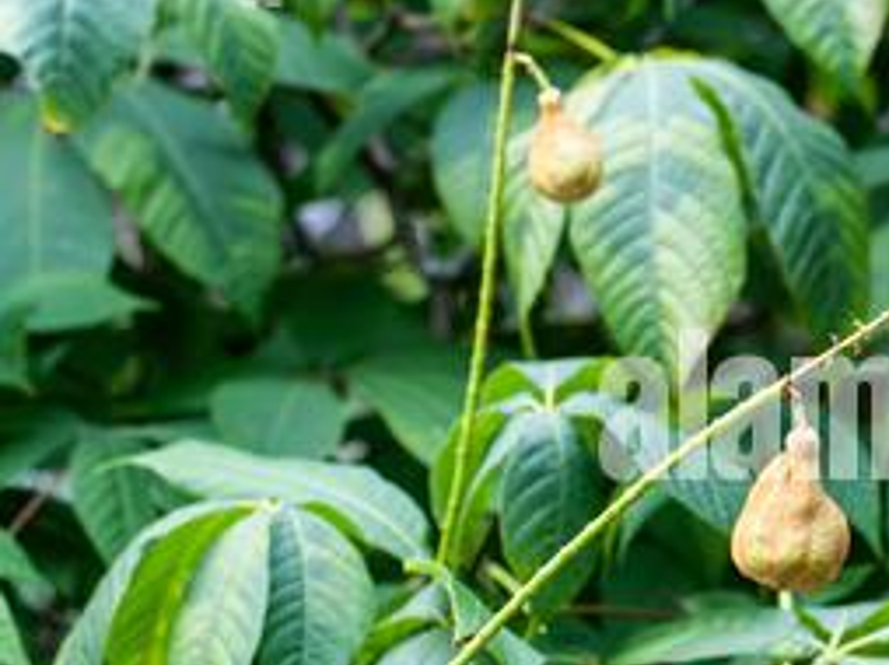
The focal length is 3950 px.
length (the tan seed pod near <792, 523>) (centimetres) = 4.4
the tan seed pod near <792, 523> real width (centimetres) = 3.0
